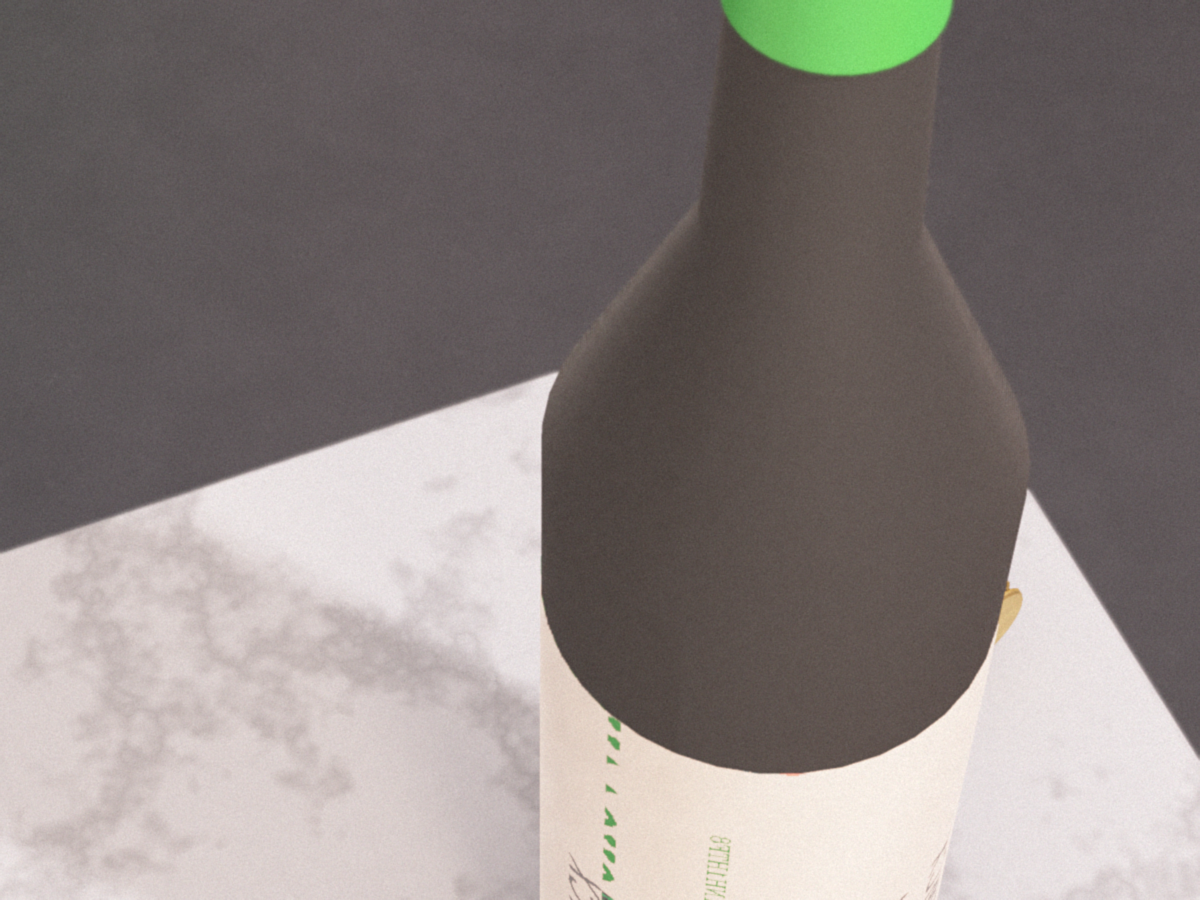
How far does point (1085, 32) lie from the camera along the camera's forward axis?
1.972 metres

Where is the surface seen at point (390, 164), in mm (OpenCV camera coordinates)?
(-132, -181, 1892)

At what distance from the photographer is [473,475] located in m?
0.690

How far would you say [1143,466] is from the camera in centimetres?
176.0

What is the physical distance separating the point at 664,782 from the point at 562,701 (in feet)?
0.078

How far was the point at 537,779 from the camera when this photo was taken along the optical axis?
25.29 inches

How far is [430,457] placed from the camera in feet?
2.274

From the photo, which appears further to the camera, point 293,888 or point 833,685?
point 293,888

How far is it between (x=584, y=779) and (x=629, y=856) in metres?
0.017

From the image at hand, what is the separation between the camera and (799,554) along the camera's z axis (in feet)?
1.423

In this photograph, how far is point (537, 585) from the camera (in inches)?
26.46

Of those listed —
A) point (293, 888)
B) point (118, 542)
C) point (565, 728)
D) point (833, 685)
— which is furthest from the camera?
point (118, 542)

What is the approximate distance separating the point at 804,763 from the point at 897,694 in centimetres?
2.0

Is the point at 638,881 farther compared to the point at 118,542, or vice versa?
the point at 118,542

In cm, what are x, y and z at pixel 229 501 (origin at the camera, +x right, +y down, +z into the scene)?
(-8.5, 1.2, 68.5)

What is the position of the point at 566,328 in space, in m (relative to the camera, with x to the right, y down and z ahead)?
(-0.020, -0.074, 1.815)

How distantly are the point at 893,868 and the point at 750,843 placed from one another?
0.113 ft

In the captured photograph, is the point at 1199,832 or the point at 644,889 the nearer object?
the point at 644,889

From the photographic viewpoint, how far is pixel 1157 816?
2.098 ft

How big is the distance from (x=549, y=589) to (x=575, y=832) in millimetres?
61

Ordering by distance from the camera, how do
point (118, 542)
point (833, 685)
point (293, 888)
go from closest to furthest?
point (833, 685), point (293, 888), point (118, 542)

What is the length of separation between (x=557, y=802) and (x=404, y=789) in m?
0.123

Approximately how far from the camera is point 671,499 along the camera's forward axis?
17.15 inches
